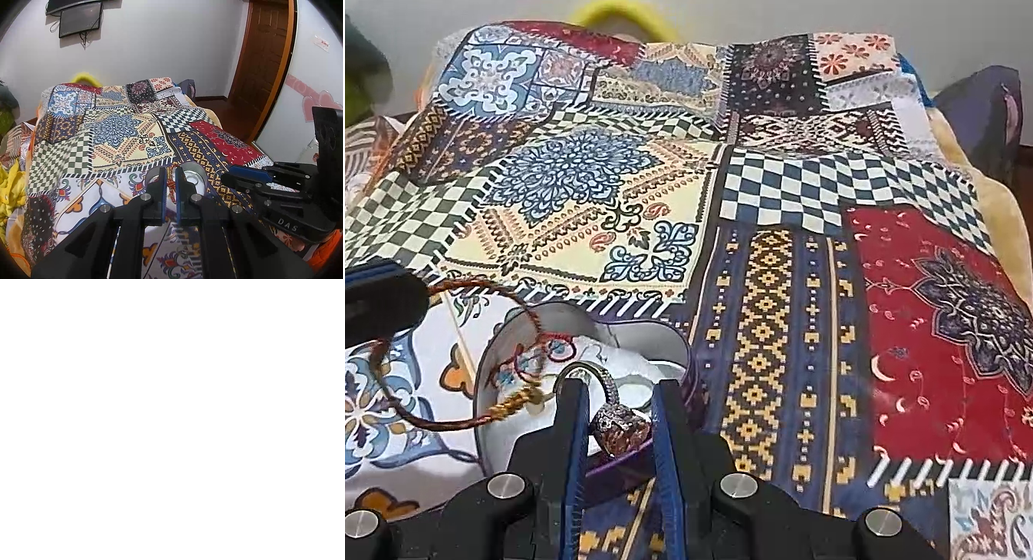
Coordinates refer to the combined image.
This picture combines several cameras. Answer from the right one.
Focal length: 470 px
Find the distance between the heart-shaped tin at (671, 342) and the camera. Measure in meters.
0.20 m
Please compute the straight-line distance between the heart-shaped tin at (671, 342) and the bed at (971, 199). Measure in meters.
0.35 m
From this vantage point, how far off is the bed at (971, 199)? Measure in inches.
15 in
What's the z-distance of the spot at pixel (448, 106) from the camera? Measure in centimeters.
53 cm
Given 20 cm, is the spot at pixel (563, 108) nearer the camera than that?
no
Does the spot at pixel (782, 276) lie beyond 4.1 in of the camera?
yes
